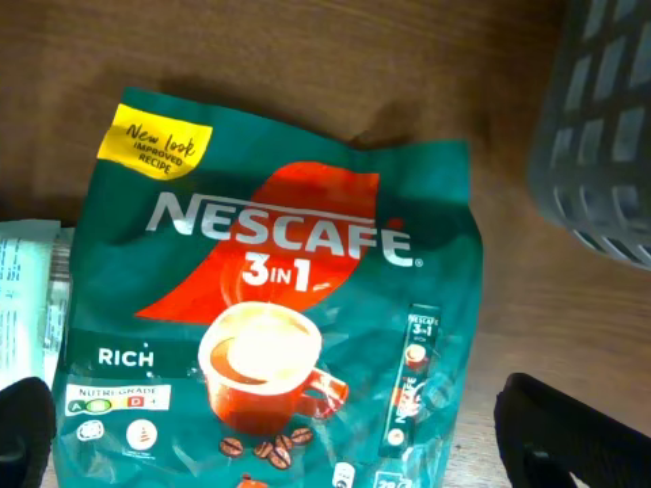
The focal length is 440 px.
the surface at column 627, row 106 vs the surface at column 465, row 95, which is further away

surface at column 465, row 95

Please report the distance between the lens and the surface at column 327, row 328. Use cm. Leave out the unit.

21.0

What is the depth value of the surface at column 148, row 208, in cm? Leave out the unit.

20.7

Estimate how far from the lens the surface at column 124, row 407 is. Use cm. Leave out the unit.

20.3

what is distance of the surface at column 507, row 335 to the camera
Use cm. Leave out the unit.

29.5

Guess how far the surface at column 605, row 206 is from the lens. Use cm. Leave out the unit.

20.0

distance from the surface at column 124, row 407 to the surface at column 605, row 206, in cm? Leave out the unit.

23.7

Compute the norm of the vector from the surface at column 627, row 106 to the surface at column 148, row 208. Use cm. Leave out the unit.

21.1

